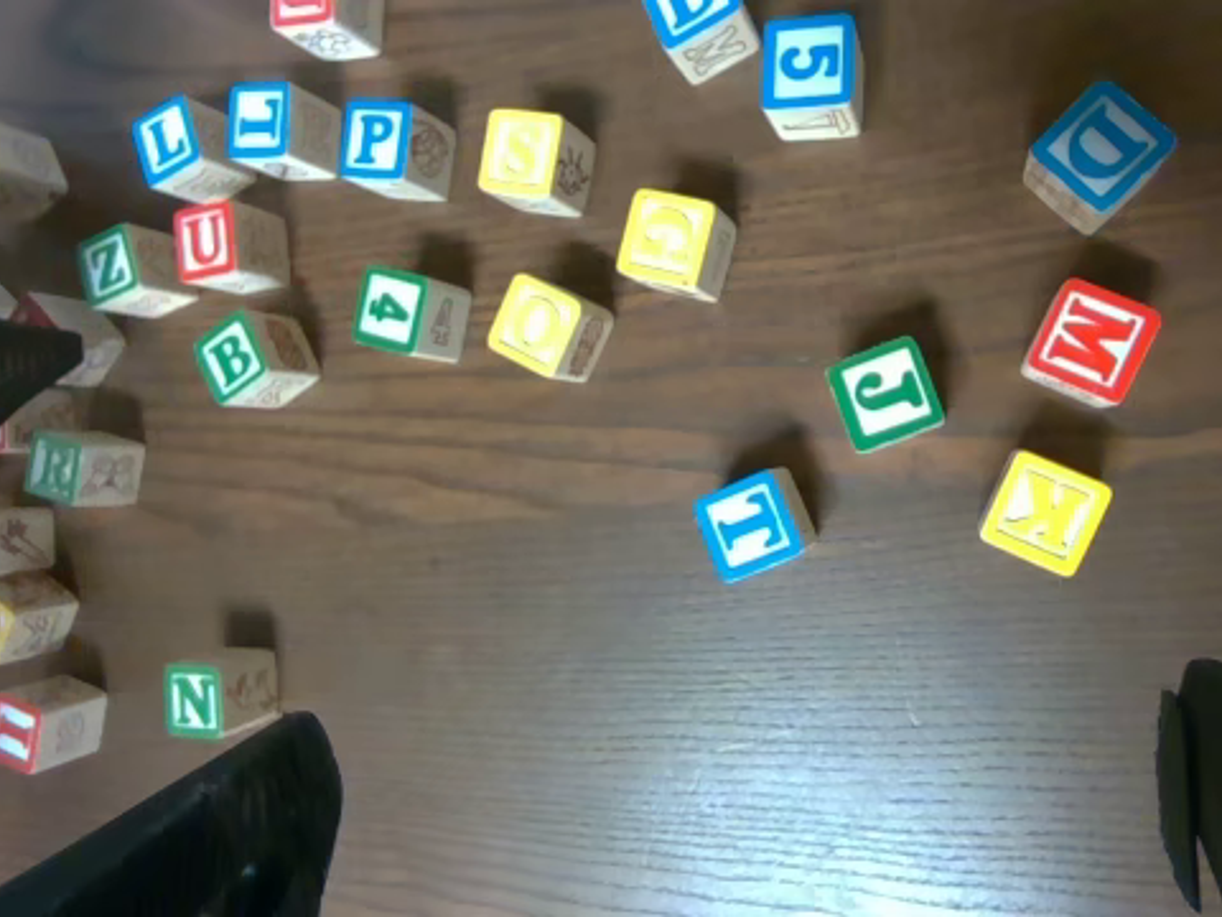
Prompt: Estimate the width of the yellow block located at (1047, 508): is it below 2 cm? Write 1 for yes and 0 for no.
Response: 0

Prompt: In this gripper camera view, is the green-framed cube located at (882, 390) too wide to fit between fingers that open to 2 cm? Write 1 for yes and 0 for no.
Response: 1

